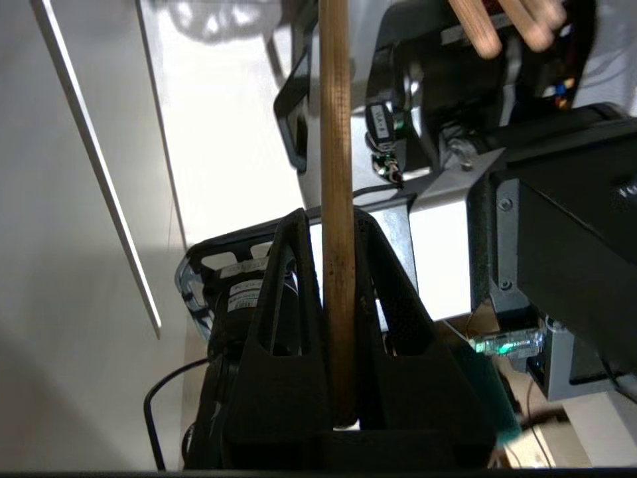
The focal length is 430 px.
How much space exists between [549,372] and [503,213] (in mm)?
201

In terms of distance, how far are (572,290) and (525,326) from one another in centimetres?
13.0

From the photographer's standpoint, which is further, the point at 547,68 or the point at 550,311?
the point at 547,68

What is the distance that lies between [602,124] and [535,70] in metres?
0.336

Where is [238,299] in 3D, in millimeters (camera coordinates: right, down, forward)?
(-70, 52, 369)

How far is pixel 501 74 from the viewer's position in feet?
2.292

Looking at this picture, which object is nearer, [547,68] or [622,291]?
[622,291]

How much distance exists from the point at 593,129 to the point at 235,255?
0.343 metres

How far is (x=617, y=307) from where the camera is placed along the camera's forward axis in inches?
12.13

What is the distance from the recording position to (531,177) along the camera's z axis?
1.201ft

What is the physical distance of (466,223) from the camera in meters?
0.389

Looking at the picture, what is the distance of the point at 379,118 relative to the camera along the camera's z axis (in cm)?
45.0

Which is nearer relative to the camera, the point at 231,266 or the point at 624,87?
the point at 231,266

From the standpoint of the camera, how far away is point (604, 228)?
30.9 cm

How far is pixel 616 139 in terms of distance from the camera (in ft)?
1.231

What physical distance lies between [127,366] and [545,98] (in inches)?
29.50

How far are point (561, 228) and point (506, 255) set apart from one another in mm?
79

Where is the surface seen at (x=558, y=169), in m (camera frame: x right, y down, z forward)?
(0.194, -0.057, 0.366)

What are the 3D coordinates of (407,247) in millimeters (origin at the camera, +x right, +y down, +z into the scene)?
(78, 8, 398)

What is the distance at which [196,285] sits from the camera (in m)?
0.413

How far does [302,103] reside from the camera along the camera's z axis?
0.629 metres
